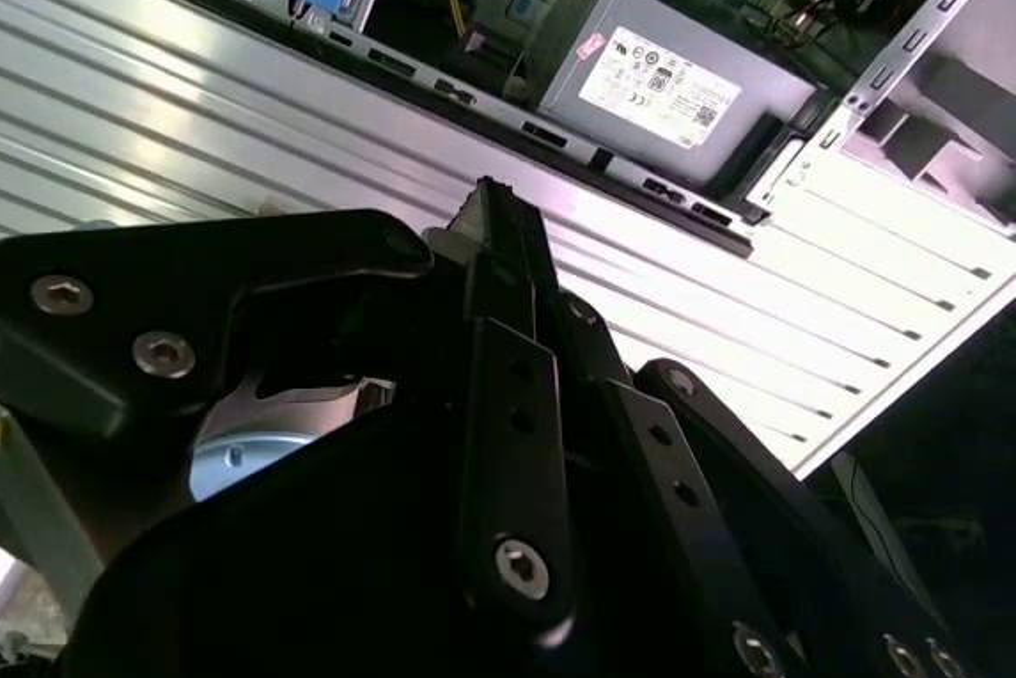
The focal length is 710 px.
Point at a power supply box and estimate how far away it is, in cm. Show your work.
Position in the image: (667, 93)
Edge pixels: (621, 153), (698, 21)
Size in the image = sqrt((698 - 621)^2 + (153 - 21)^2) = 153 px
Physical size: about 8.0 cm
Depth = focal length * physical size / size in the image = 710 * 8.0 / 153 = 37.1 cm
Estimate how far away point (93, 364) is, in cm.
7.2
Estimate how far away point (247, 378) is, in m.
0.10
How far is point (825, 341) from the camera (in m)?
0.67
